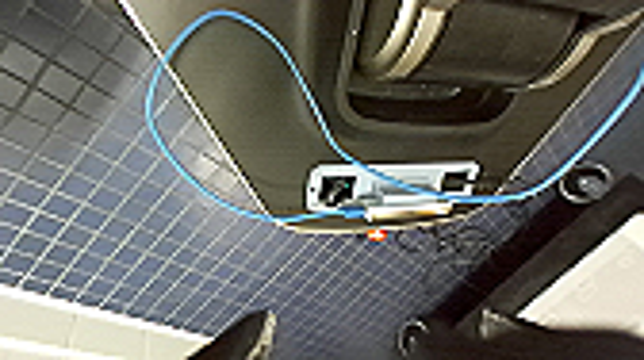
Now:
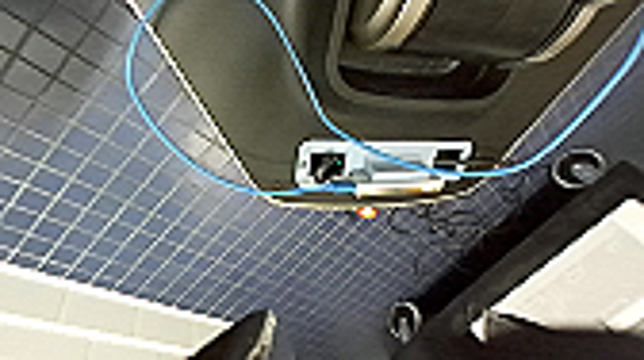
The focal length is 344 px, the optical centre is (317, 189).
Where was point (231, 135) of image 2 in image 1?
[243, 162]
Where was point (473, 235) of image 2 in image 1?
[481, 251]
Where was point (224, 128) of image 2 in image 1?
[235, 154]
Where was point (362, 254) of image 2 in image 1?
[370, 273]
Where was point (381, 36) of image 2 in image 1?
[389, 68]
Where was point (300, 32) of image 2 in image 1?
[310, 65]
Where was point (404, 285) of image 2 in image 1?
[412, 304]
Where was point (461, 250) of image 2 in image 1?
[470, 266]
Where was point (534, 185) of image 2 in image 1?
[542, 200]
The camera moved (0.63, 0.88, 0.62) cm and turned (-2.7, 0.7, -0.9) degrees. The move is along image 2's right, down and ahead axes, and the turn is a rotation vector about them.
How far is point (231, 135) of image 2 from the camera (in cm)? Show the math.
Same point in image 1: (243, 162)
Lens distortion: small
Without the rotation = (243, 162) rotated by (2.7, -0.7, 0.9) degrees = (239, 144)
Disparity in y = 144 - 135 = 9 px, too small to triangulate
Estimated depth ~ 32.1 cm
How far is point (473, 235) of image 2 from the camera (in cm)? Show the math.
Same point in image 1: (481, 251)
Lens distortion: small
Without the rotation = (481, 251) rotated by (2.7, -0.7, 0.9) degrees = (474, 237)
Disparity in y = 237 - 235 = 2 px, too small to triangulate
Estimated depth ~ 111.1 cm
